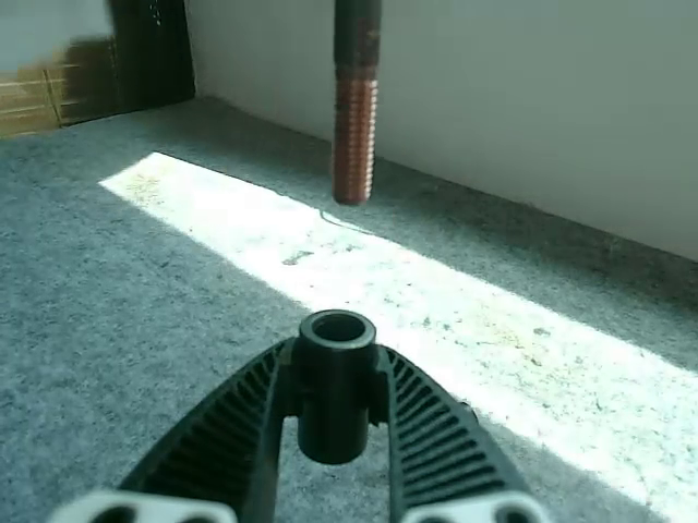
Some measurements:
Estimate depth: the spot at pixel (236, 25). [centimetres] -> 63.4 centimetres
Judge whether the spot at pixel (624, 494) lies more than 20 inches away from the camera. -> no
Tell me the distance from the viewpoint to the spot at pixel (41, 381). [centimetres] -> 27.4 centimetres
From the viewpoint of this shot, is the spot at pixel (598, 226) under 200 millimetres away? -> no
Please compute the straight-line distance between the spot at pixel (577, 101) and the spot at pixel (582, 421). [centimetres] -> 27.7 centimetres
